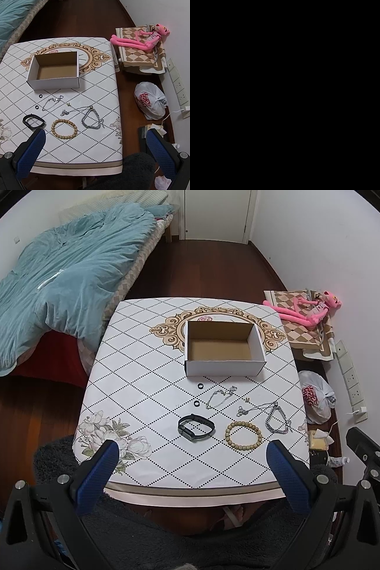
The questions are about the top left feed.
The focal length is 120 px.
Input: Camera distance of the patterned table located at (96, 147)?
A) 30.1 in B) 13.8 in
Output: B
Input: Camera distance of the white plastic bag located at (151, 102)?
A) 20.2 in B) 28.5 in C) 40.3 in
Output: B
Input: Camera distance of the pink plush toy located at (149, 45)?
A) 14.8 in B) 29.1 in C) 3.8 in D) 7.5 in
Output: B
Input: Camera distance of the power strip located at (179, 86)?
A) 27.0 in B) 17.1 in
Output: A
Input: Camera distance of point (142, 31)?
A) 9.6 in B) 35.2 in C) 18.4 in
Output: B
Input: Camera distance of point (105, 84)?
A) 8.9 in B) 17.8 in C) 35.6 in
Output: B
